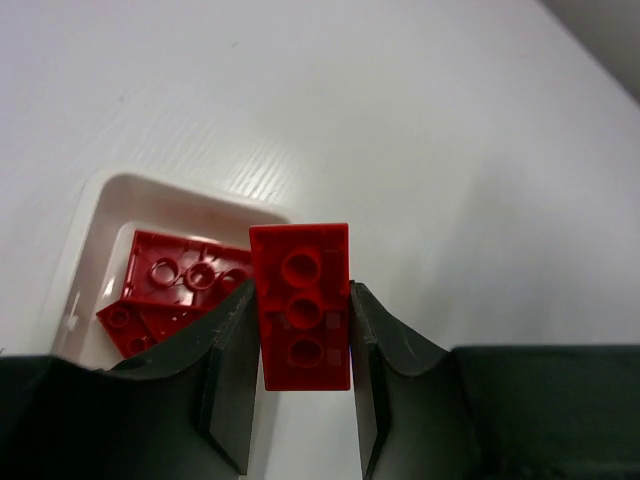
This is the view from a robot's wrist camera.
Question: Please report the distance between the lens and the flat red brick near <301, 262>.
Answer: Approx. 12.9 centimeters.

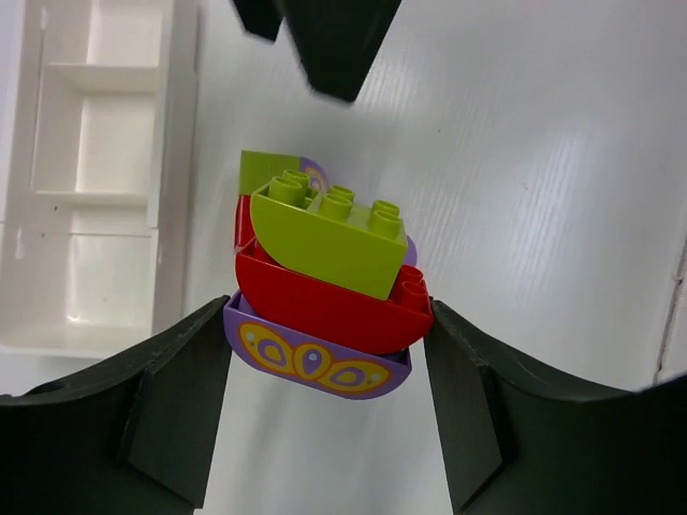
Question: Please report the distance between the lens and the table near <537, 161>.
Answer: Approx. 31.1 centimeters.

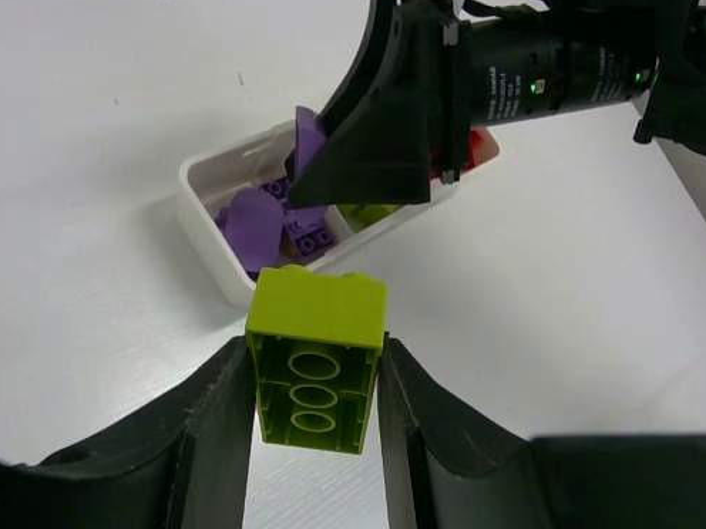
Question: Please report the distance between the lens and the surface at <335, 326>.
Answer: Approx. 12.7 centimeters.

